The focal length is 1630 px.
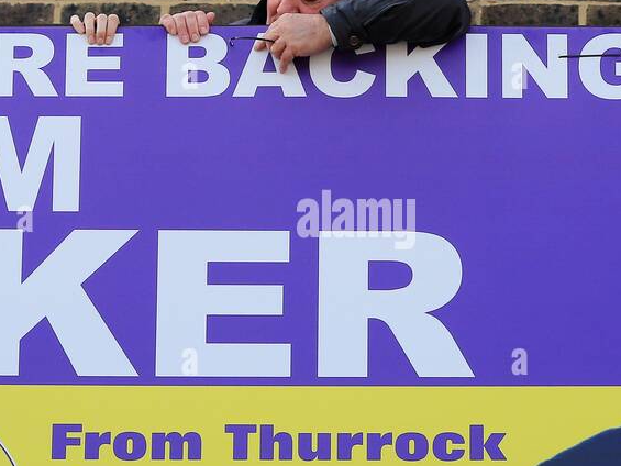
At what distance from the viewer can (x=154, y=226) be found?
3765 millimetres

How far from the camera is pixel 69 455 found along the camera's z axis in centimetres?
370

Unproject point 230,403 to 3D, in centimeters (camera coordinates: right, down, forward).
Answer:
(-18, 39, 371)

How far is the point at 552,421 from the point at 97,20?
1.40m

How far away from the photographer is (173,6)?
5.97 metres

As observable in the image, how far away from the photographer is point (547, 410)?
3685 millimetres

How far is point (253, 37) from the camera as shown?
12.7 ft

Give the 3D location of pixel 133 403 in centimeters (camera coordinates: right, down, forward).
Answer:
(-40, 39, 371)

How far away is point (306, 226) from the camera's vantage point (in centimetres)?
375

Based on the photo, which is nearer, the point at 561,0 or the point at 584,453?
the point at 584,453

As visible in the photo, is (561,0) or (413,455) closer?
(413,455)

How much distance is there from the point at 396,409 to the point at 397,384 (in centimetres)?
6

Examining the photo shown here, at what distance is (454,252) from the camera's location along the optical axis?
3736 millimetres

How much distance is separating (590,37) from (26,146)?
134 centimetres

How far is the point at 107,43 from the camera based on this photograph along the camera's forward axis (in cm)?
385

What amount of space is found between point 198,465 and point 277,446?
18 centimetres

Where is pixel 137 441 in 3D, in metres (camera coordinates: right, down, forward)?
(-0.39, 0.47, 3.70)

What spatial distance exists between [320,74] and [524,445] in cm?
98

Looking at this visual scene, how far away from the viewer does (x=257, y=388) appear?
371cm

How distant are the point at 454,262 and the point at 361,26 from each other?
58cm
